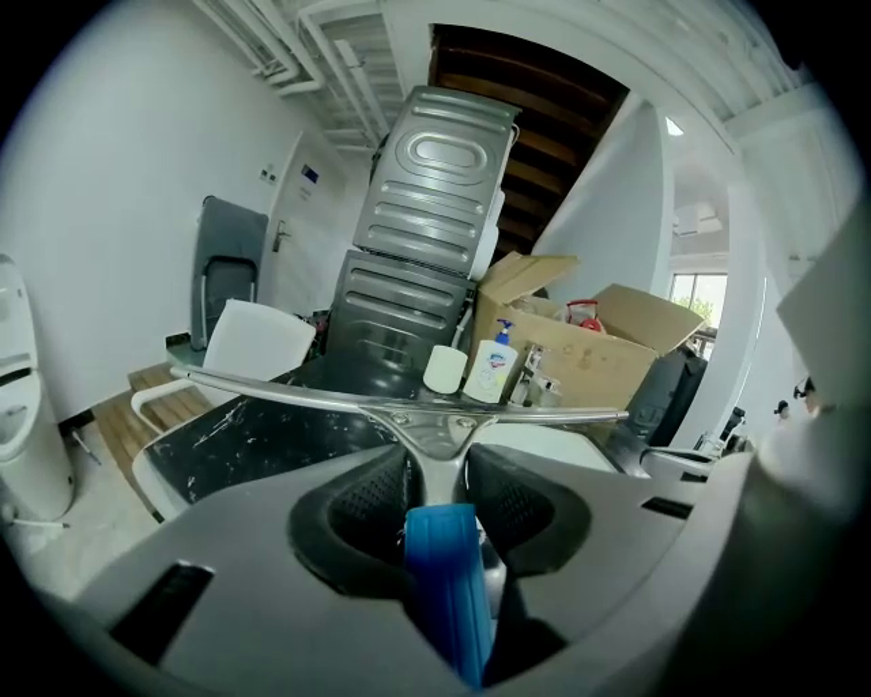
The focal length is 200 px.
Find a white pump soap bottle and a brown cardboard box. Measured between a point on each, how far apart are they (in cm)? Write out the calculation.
White pump soap bottle: pixel (494, 360), depth ≈ 46.8 cm
Brown cardboard box: pixel (596, 369), depth ≈ 52.2 cm
Offset across the image ≈ 34.6 cm
Depth offset = 52.2 − 46.8 = 5.4 cm
Distance = √(offset across the image² + depth offset²) = √(34.6² + 5.4²) = 35.0 cm
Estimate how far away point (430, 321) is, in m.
0.804
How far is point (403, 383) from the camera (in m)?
0.470
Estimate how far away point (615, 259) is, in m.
0.934
